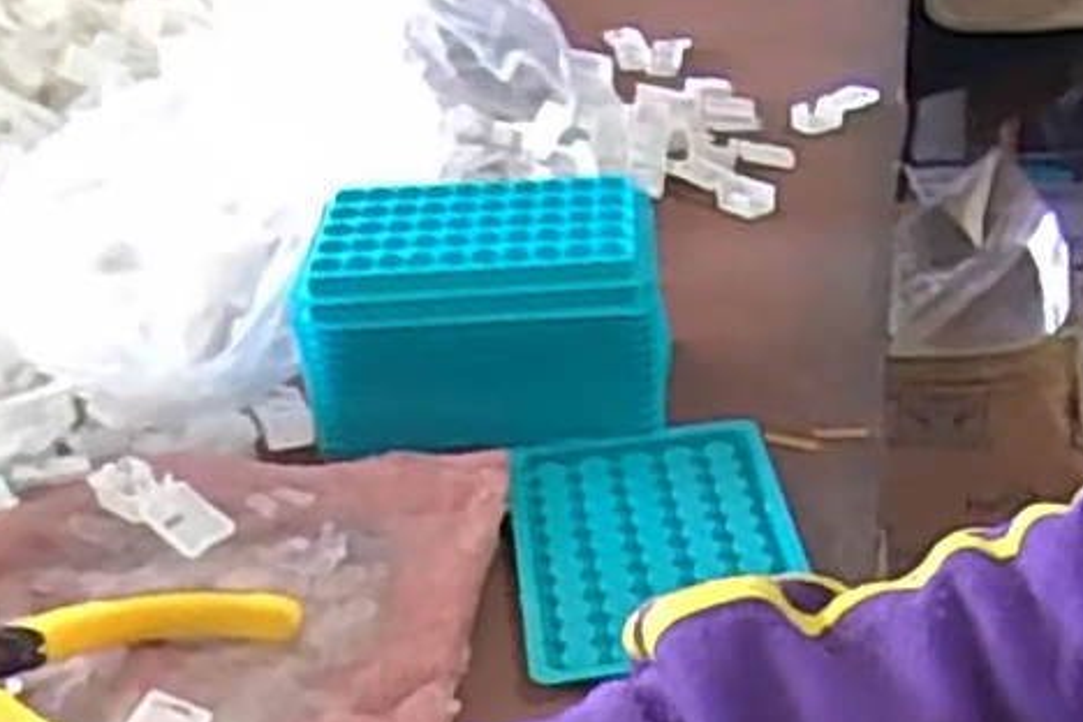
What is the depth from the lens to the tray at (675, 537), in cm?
56.0
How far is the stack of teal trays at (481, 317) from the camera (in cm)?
62.6
